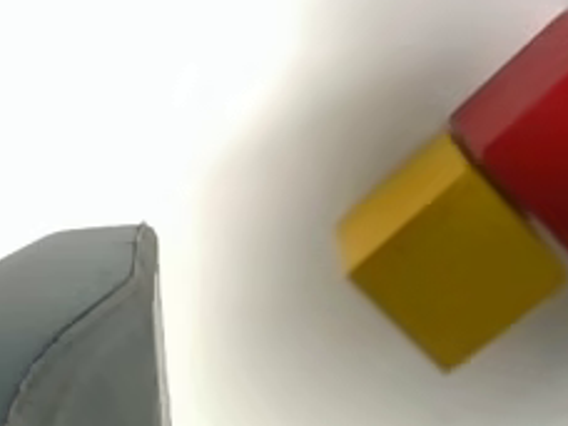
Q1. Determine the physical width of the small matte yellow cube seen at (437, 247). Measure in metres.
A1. Best guess: 0.051 m.

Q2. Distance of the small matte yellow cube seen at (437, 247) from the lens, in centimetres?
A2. Estimated at 24.1 cm.

